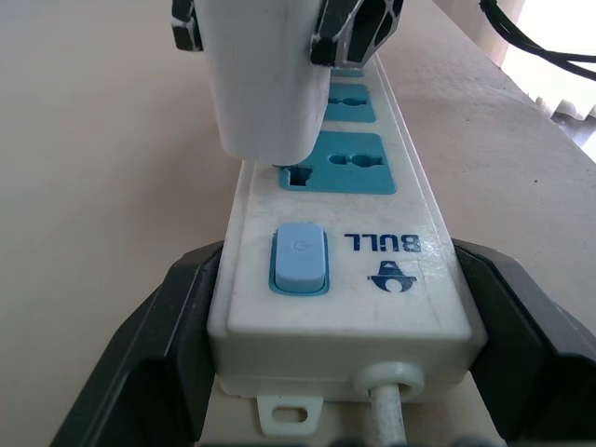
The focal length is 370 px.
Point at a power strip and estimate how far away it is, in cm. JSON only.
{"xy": [392, 318], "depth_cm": 7.4}
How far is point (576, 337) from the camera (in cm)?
6.1
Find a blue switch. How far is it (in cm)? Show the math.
Pixel: (299, 250)
Opposite edges: (274, 259), (325, 257)
Size in pixels = √((325 − 274)² + (259 − 257)²) = 51 px
Actual size ≈ 1.2 cm
Distance from the camera = focal length × actual size ÷ size in pixels = 370 × 1.2 ÷ 51 = 8.7 cm
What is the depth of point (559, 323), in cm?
6.3
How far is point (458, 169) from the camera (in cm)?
17.3
